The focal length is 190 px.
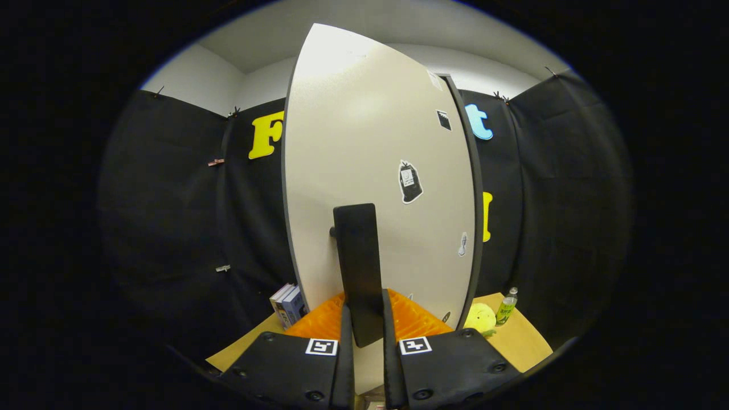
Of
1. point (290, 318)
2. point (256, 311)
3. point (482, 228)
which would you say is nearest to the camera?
point (482, 228)

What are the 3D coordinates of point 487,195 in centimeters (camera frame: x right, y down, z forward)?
(67.0, -11.0, 90.7)

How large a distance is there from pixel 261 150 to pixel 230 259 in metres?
0.675

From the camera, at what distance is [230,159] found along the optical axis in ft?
2.536

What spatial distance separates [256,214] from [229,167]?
355 mm

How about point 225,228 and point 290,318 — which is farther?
point 225,228

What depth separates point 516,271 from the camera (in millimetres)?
903

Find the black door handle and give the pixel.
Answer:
(357, 267)

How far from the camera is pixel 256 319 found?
2.478ft

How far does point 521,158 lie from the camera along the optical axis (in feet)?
2.762

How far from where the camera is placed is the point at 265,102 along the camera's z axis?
756 millimetres

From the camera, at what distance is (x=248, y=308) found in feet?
2.477

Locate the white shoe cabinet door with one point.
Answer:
[364, 154]

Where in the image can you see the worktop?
[521, 342]

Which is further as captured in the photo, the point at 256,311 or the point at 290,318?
the point at 256,311

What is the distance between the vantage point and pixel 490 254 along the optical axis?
0.948m

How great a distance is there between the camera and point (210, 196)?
0.724m

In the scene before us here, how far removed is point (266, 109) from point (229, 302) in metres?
1.240

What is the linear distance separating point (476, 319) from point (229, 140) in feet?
5.053

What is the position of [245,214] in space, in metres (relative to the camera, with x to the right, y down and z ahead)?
(-0.600, 0.014, 0.768)
